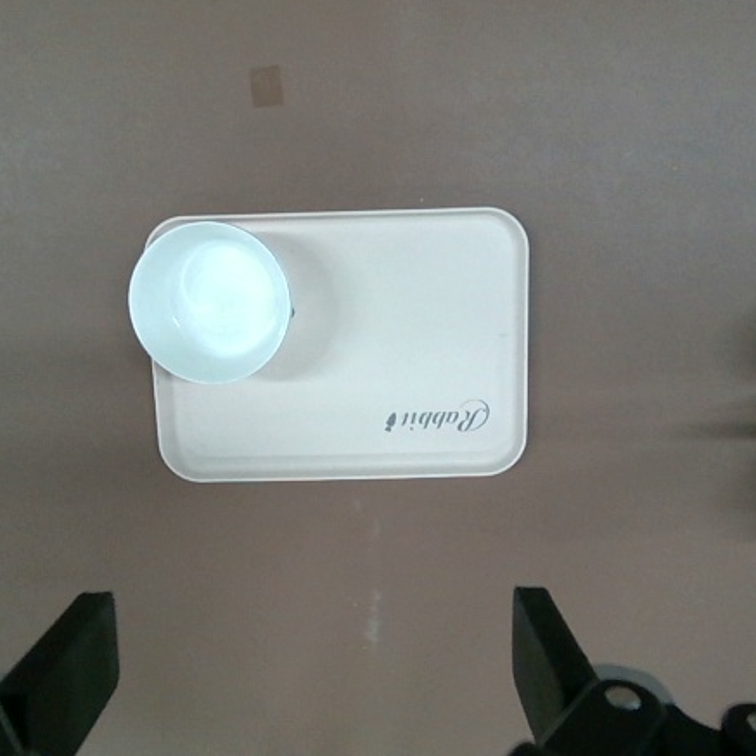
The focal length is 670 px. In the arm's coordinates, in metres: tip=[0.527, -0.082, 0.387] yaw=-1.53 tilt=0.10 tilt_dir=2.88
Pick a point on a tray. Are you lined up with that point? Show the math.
Tray: at (388, 358)
Spot straight below the gripper: (361, 336)
Offset right in the image ≈ 0.021 m
Offset up in the image ≈ -0.019 m
Image right, in the arm's axes = (cos(yaw), sin(yaw)) = (cos(-1.53), sin(-1.53)) = (0.041, -0.999)
Image up, in the arm's axes = (-sin(yaw), cos(yaw)) = (0.999, 0.041)
Move = offset right * image right + offset up * image up = 0.021 * (0.041, -0.999) + (-0.019) * (0.999, 0.041) = (-0.018, -0.022) m
Target = tip + move = (0.527, -0.082) + (-0.018, -0.022) = (0.509, -0.104) m
Distance to move = sqrt((-0.018)^2 + (-0.022)^2) = 0.028 m
Lined up (within 0.02 m)? 0.028 >= 0.02, so no
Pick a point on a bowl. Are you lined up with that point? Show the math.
Bowl: at (208, 298)
Spot straight below the gripper: (361, 336)
Offset right in the image ≈ -0.120 m
Offset up in the image ≈ 0.036 m
Image right, in the arm's axes = (cos(yaw), sin(yaw)) = (cos(-1.53), sin(-1.53)) = (0.041, -0.999)
Image up, in the arm's axes = (-sin(yaw), cos(yaw)) = (0.999, 0.041)
Move = offset right * image right + offset up * image up = -0.120 * (0.041, -0.999) + 0.036 * (0.999, 0.041) = (0.031, 0.121) m
Target = tip + move = (0.527, -0.082) + (0.031, 0.121) = (0.558, 0.039) m
Distance to move = sqrt(0.031^2 + 0.121^2) = 0.125 m
Lined up (within 0.02 m)? 0.125 >= 0.02, so no
